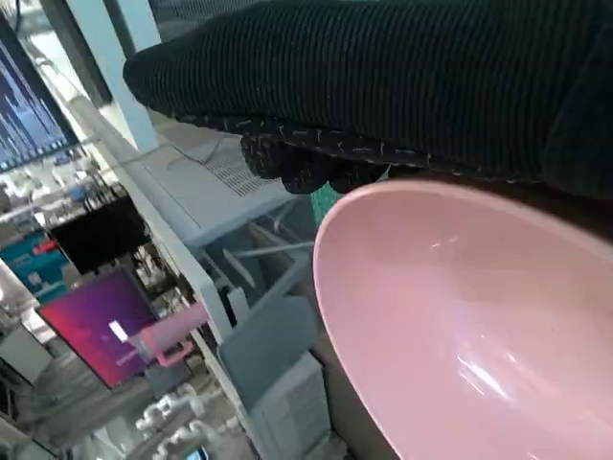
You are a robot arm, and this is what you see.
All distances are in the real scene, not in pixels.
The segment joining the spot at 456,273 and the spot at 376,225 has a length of 40 mm.
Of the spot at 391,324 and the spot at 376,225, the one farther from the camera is the spot at 391,324.
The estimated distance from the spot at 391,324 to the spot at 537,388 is 57 mm.
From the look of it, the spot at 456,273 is 144 mm from the camera.
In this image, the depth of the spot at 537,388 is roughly 143 mm.
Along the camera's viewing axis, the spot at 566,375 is 132 mm out.
